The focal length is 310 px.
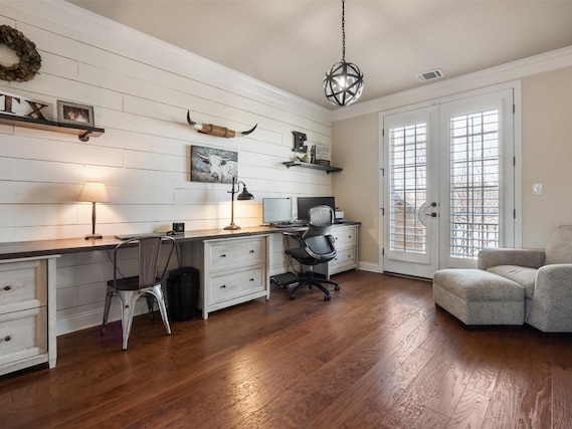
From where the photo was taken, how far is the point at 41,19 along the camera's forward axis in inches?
94.6

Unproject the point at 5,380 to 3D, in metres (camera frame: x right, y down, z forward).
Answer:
(-1.71, 1.01, 1.88)

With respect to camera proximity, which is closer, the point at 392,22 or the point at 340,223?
the point at 392,22

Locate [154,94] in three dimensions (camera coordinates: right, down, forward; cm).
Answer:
(-131, -119, 306)

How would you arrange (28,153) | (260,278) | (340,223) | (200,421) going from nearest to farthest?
(200,421) → (28,153) → (260,278) → (340,223)

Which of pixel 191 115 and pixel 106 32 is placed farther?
pixel 191 115

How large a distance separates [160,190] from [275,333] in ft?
5.88

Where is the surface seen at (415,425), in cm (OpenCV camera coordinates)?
(63, 102, 147)

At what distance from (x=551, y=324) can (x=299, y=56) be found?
3362mm

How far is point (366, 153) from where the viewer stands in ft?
15.6

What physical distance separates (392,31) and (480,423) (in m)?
3.02

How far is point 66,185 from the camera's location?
2538 millimetres

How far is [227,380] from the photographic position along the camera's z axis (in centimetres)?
187

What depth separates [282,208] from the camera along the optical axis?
4.15 meters

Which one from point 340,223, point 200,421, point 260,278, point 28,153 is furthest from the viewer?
point 340,223

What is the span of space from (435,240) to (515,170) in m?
1.21

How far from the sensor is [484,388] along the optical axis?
5.76 feet

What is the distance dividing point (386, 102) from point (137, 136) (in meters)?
3.44

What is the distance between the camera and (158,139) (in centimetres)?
308

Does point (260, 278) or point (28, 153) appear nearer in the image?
point (28, 153)

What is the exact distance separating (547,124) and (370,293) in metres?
2.67

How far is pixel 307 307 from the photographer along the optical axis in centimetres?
315

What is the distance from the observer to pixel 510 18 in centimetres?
260
